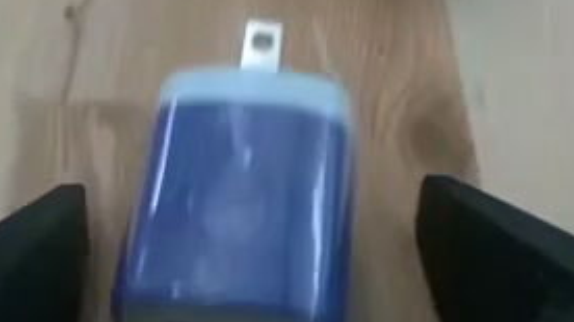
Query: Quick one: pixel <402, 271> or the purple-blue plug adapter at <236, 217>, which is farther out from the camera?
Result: pixel <402, 271>
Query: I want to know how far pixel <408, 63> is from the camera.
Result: 14.1 cm
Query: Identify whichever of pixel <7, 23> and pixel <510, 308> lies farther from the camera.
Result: pixel <7, 23>
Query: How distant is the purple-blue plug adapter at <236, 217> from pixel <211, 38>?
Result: 6.5 cm
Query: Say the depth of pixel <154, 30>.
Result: 13.9 cm
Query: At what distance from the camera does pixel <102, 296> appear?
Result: 10.7 cm
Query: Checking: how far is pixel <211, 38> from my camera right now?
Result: 13.9 cm
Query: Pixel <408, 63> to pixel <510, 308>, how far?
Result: 6.6 cm
